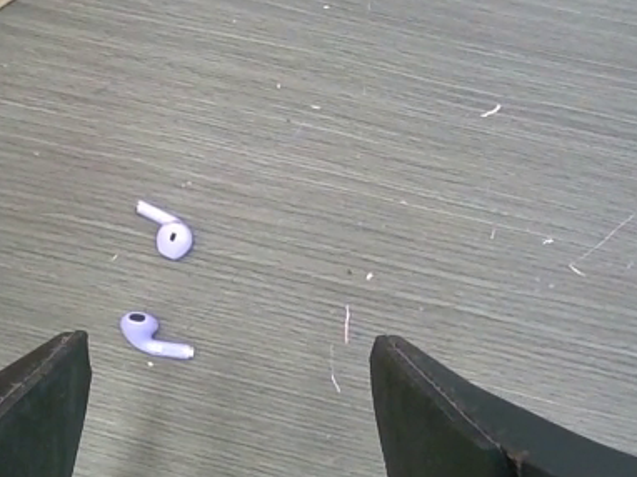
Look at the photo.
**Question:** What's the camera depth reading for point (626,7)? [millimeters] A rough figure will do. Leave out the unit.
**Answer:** 383

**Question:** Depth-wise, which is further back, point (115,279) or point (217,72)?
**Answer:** point (217,72)

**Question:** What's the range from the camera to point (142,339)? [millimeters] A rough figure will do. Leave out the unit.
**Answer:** 259

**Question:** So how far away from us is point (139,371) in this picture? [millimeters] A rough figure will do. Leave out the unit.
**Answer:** 262

